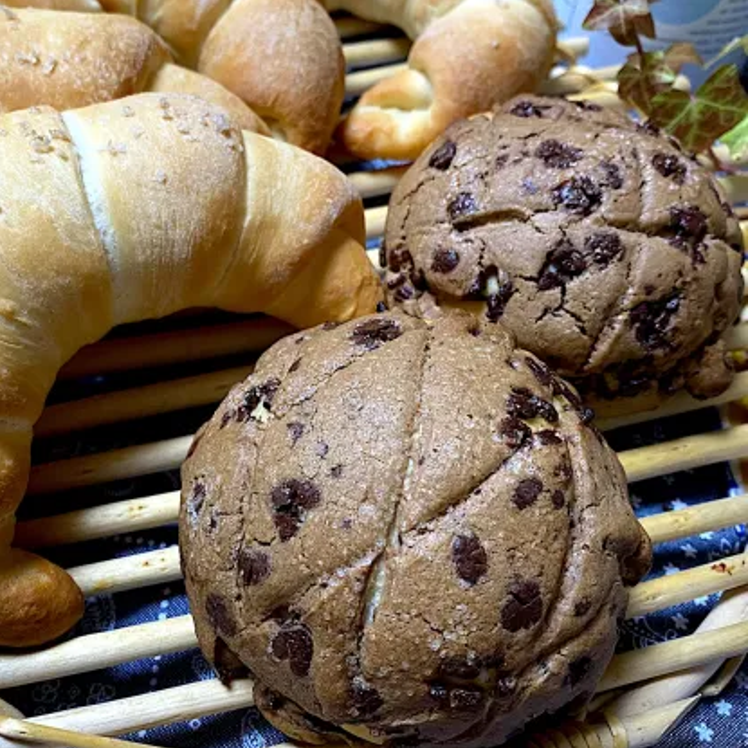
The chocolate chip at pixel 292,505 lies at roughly 286 mm from the camera.
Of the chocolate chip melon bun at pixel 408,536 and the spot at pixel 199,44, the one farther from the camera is the spot at pixel 199,44.
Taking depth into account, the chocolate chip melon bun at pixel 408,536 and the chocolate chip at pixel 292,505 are 27 mm apart.
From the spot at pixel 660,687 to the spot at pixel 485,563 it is 80 mm.
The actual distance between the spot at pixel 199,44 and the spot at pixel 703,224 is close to 159 mm.
